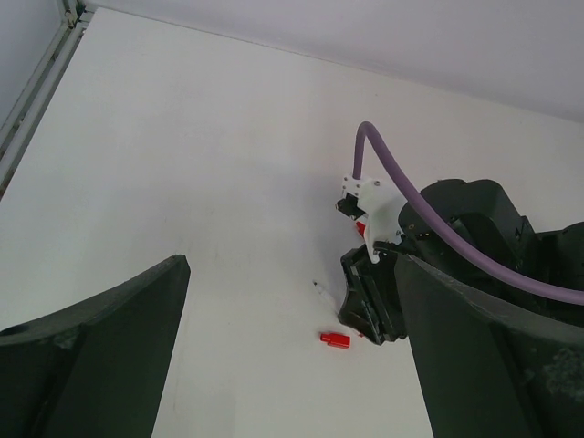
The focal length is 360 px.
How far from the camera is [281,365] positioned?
393mm

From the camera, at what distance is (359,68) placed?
2.325 feet

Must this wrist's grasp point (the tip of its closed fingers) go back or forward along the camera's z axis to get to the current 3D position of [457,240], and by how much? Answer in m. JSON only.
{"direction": "forward", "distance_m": 0.065}

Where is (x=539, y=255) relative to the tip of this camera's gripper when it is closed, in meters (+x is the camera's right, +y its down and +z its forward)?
(0.180, 0.007, 0.105)

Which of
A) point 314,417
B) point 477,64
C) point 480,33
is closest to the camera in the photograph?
point 314,417

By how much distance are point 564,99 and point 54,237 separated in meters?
1.00

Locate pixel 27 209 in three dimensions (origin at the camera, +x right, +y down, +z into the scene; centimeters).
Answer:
(-30.8, -1.2, 40.6)

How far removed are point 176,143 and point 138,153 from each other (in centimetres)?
5.4

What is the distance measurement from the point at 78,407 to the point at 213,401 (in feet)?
1.05

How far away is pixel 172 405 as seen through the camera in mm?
348

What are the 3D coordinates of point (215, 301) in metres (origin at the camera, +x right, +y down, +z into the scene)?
(-0.091, 0.094, 0.409)

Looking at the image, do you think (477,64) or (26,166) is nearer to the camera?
(26,166)

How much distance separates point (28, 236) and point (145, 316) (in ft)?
1.24

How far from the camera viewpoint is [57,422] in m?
0.07

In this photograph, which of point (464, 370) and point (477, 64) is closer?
point (464, 370)

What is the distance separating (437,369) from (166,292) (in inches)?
3.64

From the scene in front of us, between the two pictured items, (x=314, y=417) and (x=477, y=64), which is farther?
(x=477, y=64)

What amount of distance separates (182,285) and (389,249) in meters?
0.22

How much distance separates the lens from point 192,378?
0.36 metres

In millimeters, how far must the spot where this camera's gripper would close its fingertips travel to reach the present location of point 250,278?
294

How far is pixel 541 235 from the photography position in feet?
0.87

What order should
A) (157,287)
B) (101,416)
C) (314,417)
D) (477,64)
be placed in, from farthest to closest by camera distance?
(477,64) > (314,417) > (157,287) > (101,416)

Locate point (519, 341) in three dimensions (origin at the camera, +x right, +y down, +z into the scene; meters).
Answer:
(0.043, 0.023, 0.068)

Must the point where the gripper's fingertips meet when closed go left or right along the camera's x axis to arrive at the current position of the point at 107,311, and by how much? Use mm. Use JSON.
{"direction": "left", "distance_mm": 44}

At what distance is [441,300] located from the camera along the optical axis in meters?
0.10

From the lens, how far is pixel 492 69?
0.72 meters

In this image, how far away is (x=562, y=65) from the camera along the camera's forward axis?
0.72 meters
